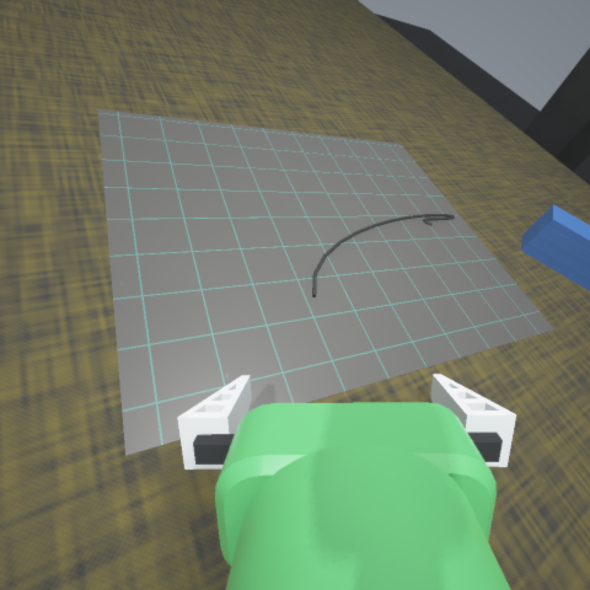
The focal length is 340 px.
Please say if the block is on the left or right of the tool. Tell me briefly.
Right, as far as I can tell.
How far away along the pointing direction is the block from the gripper fingertips? Measure in millimetres. Tell me briefly.
The block: 257 mm.
In this image, is the spot at (x=26, y=159) less than 200 mm from the tips of the fingers?
no
